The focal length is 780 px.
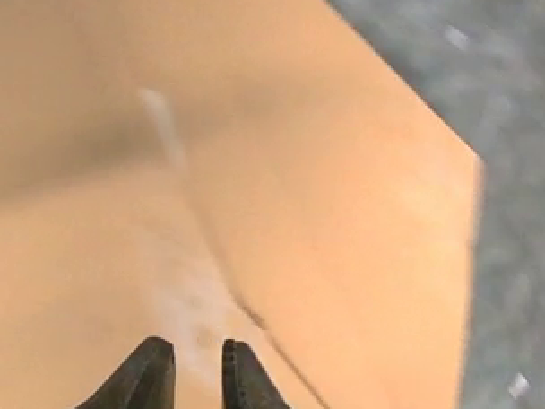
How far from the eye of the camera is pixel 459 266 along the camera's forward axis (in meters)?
0.292

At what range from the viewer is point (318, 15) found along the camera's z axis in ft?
0.743

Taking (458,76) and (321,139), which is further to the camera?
(458,76)

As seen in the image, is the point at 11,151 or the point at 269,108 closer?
the point at 11,151

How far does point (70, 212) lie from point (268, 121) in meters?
0.063

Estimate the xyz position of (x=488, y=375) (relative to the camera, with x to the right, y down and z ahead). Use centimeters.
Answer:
(9.0, 7.2, 32.3)

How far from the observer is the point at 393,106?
0.252 metres

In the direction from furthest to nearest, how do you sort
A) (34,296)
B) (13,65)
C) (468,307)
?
(468,307), (34,296), (13,65)

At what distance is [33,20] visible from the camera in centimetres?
18.4

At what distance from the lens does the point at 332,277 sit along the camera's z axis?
26.0cm

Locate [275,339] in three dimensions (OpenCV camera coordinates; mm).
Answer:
(1, 45, 255)

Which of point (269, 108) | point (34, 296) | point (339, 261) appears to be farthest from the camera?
point (339, 261)

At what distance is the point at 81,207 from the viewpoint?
0.205 meters

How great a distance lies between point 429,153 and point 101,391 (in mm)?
180

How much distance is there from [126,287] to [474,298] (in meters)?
0.146

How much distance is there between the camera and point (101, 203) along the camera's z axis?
0.208 metres

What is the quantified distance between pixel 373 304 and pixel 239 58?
0.105 m

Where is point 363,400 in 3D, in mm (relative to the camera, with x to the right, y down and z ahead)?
(34, 74, 287)

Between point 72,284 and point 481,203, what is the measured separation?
15.4cm

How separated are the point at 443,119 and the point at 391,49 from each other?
1.37 inches

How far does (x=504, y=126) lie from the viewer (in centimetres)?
28.1

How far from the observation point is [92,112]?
19.8 centimetres

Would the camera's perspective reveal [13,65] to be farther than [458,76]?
No
